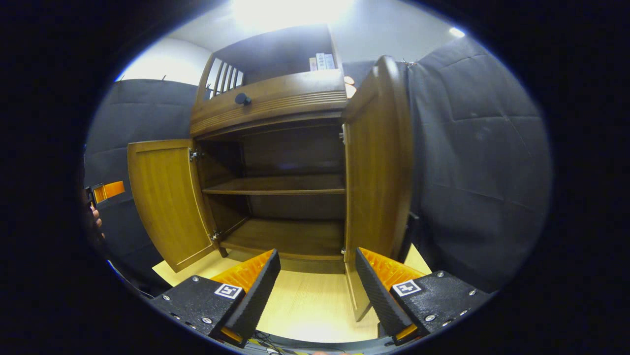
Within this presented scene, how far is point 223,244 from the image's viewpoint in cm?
14.2

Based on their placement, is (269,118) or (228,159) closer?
(269,118)

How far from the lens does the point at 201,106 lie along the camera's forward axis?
0.358ft

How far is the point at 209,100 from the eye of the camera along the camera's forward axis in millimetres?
107

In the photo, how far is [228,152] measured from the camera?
0.173 m

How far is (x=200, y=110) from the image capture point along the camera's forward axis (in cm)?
11.0

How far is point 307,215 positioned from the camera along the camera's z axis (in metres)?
0.205

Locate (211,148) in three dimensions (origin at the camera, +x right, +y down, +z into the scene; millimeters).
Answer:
(-116, -42, 143)

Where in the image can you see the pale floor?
(305,305)

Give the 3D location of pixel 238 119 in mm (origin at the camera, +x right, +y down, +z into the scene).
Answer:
(-60, -54, 102)

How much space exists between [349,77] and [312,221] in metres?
0.281

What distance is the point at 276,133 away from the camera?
7.23 inches

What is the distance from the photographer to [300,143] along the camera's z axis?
18.3 centimetres

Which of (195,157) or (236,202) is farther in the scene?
(236,202)

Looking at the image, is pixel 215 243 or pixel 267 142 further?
pixel 267 142

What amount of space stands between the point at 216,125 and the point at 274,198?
0.429 feet

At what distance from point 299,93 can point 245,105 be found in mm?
44

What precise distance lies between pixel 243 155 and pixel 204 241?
13.6 centimetres
